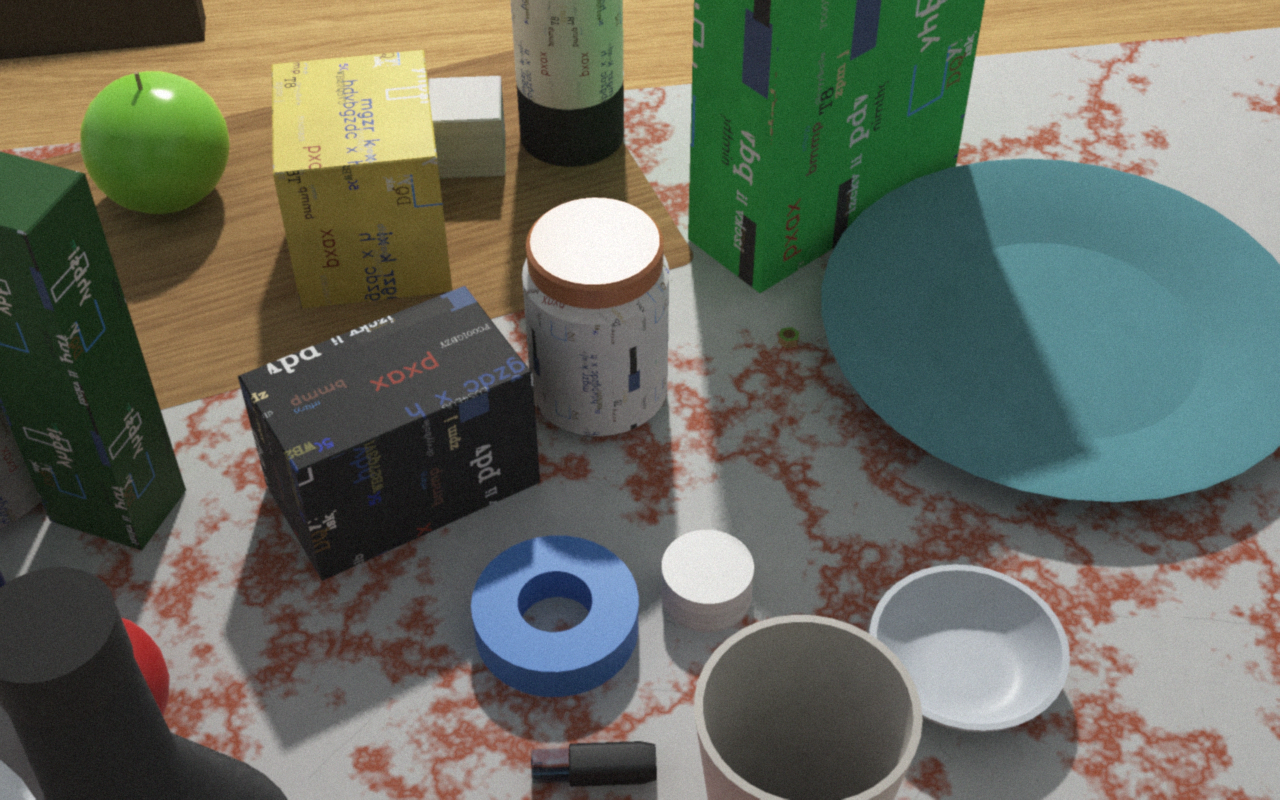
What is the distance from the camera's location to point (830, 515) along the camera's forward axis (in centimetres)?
75.5

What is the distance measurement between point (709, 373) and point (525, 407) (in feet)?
0.41

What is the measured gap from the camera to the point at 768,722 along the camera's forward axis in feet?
2.02

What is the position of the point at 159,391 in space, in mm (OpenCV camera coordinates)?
(-236, -4, 808)

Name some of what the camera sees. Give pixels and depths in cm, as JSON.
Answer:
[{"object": "plug", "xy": [596, 764], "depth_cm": 65.4}, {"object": "bowl", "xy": [974, 646], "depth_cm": 70.0}]

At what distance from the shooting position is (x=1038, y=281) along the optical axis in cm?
85.5

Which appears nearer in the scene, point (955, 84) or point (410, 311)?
point (410, 311)

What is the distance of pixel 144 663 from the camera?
0.65 meters

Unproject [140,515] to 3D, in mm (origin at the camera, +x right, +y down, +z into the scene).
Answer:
(-222, 51, 731)

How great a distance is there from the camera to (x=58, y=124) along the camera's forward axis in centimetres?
220.1

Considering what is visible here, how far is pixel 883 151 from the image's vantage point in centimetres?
85.5

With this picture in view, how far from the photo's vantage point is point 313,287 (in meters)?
0.84

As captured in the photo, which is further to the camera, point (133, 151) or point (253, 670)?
point (133, 151)

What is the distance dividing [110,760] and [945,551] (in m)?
0.45

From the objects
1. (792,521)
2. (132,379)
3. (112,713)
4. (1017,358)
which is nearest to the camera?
(112,713)

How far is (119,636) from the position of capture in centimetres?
35.3

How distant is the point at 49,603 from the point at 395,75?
0.53 metres

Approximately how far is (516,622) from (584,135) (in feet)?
1.07
